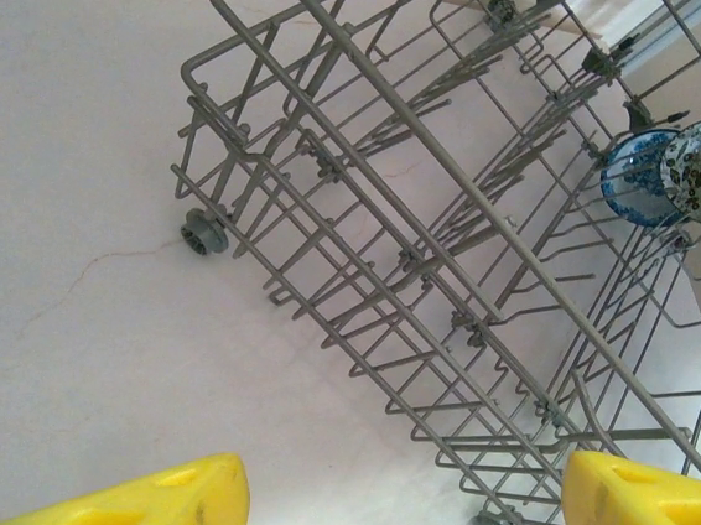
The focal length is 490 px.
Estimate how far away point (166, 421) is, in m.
0.322
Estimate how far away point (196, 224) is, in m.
0.333
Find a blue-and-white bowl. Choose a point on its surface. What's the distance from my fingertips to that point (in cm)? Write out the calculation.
Where the fingertips would meet: pixel (405, 477), depth ≈ 9.4 cm
Blue-and-white bowl: pixel (632, 185), depth ≈ 53.7 cm
Forward = object depth - fingertip depth = 53.7 - 9.4 = 44.3 cm
Right of the fingertips ≈ 25.9 cm
Down from the fingertips ≈ -15.9 cm
Distance = √(forward² + right² + down²) = √(44.3² + 25.9² + (-15.9)²) = 53.7 cm
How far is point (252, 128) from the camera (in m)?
0.407
